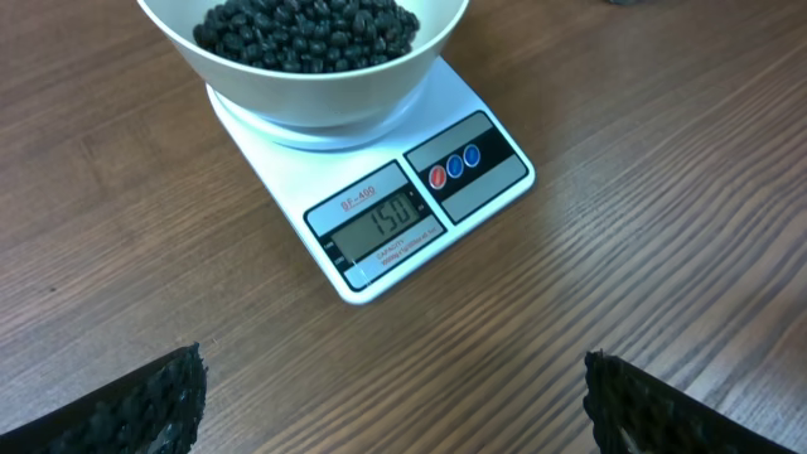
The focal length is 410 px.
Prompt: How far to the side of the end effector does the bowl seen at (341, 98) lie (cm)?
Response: 2.9 cm left

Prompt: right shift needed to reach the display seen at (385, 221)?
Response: no

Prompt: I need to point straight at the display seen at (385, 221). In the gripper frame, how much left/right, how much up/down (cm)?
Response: 1.1 cm left, 3.1 cm down

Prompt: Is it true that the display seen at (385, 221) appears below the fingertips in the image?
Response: no

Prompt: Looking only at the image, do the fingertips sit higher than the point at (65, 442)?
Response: yes

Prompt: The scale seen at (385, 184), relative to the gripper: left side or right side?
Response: left

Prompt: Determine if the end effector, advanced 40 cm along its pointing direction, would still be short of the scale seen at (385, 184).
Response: no

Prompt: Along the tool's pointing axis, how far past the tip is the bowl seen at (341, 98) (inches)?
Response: 4.9 in

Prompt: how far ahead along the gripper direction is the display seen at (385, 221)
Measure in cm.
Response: 14.8 cm

